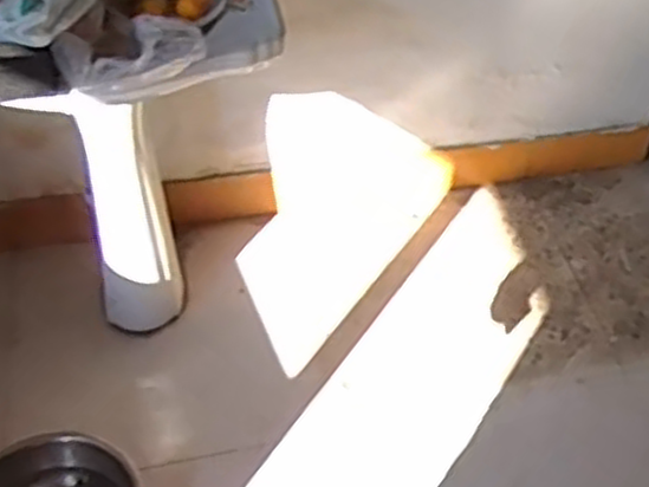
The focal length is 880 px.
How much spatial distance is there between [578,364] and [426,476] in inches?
17.20

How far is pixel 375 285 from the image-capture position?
210.2cm

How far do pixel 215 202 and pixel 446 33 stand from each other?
681 mm

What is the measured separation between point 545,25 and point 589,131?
0.364 meters

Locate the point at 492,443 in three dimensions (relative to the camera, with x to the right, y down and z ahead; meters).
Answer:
(0.340, 0.403, 1.777)

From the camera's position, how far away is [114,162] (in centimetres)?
170.1

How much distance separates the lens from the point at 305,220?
87.99 inches

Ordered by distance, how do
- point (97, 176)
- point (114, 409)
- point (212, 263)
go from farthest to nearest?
point (212, 263)
point (114, 409)
point (97, 176)

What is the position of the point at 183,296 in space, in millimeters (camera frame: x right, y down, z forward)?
(-311, 116, 2027)

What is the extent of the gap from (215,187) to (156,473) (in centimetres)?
69.6

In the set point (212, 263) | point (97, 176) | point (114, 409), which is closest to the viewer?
point (97, 176)

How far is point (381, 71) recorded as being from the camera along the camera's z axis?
2.058 metres

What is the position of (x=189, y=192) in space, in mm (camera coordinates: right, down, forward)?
(-312, -123, 2105)

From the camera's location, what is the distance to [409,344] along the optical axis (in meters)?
1.983

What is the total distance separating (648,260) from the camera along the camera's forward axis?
2140 millimetres

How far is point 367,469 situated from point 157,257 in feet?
2.027

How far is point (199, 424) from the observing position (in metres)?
1.859

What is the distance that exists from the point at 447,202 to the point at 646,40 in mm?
651

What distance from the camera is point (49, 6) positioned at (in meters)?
1.279

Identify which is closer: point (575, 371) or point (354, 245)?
point (575, 371)

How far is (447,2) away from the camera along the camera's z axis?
197.6cm

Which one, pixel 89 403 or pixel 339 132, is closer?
pixel 89 403

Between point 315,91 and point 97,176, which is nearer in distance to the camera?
point 97,176
